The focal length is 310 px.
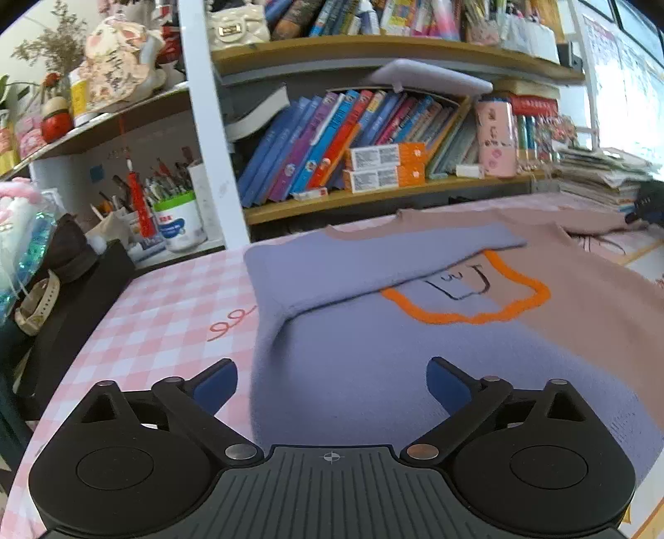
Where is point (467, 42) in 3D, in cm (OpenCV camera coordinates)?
(30.9, -56.0, 49.5)

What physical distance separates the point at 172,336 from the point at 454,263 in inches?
11.49

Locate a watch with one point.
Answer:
(46, 299)

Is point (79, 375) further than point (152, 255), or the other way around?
point (152, 255)

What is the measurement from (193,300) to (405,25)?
0.634 metres

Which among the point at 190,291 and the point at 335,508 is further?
the point at 190,291

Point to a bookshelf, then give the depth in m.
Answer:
(374,195), 0.522 m

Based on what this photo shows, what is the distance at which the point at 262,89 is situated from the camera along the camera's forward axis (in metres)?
0.588

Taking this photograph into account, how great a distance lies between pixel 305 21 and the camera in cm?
41.2

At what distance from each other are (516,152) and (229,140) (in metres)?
0.563

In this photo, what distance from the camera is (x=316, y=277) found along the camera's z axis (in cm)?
30.5

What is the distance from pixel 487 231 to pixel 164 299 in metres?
0.417

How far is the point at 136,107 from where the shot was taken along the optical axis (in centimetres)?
39.5

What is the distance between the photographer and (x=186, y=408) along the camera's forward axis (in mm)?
75

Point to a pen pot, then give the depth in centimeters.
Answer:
(179, 220), 49.7 centimeters

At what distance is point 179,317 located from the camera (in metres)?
0.304

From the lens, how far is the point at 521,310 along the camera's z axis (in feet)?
0.696

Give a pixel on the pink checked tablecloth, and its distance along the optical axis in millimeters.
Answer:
(166, 315), 312 millimeters

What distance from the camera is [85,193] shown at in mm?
577

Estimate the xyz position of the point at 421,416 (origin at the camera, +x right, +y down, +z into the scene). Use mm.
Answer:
(47, 70, 151)

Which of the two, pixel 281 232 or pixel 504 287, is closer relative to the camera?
pixel 504 287
